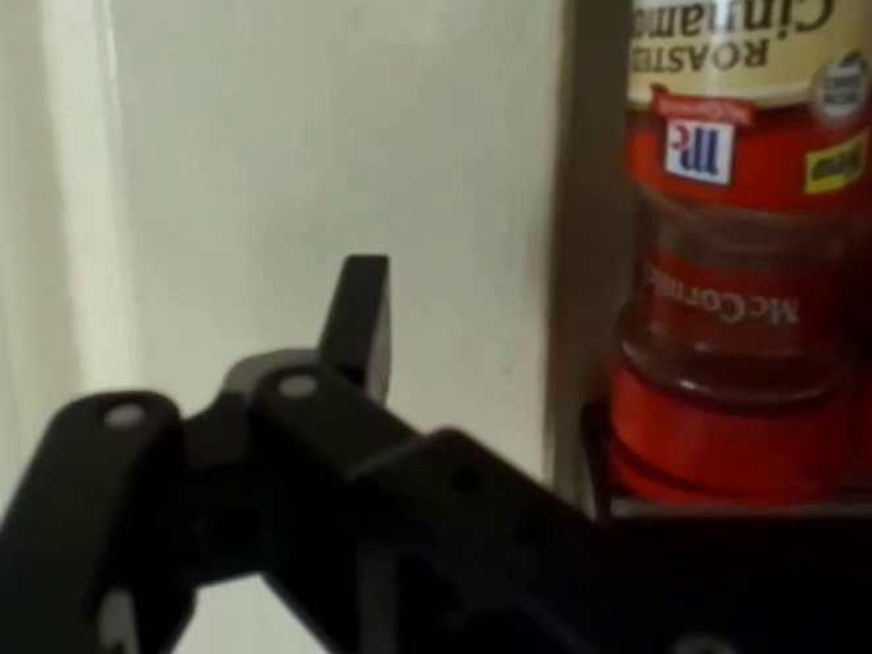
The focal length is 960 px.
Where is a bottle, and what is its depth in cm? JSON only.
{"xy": [764, 46], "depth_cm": 14.3}
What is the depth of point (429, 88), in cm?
17.5
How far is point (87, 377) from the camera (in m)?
0.353
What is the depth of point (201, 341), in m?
0.195
